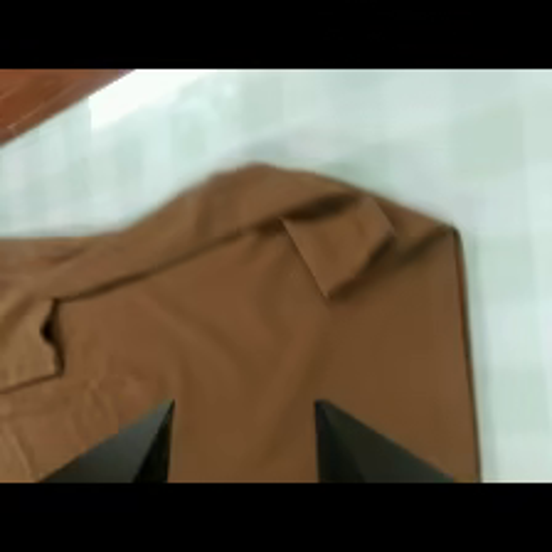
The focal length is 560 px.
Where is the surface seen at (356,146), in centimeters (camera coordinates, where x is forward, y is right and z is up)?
(37.9, 7.8, 10.7)

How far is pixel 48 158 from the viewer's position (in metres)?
0.594

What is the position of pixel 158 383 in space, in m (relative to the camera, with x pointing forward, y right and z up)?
(0.499, -0.071, -0.068)

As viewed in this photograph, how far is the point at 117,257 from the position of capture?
20.69 inches

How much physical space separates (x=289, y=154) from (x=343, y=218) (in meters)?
0.068

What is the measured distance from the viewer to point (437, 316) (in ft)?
1.147

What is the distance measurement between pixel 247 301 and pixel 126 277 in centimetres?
14.0

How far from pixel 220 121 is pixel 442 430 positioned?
28.2 cm

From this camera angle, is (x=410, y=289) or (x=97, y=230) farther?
(x=97, y=230)

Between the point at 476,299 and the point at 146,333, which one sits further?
the point at 146,333

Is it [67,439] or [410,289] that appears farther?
[67,439]

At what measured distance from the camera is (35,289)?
1.951ft

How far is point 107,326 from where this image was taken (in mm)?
541

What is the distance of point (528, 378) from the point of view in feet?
1.052

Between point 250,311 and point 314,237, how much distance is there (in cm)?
8.1

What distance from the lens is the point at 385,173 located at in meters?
0.367

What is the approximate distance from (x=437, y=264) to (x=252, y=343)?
0.153 metres

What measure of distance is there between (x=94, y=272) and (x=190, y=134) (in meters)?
0.167

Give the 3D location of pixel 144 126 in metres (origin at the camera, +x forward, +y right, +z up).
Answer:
(0.502, -0.085, 0.160)

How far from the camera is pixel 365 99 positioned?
0.373 metres

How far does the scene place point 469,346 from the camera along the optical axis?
1.117 feet
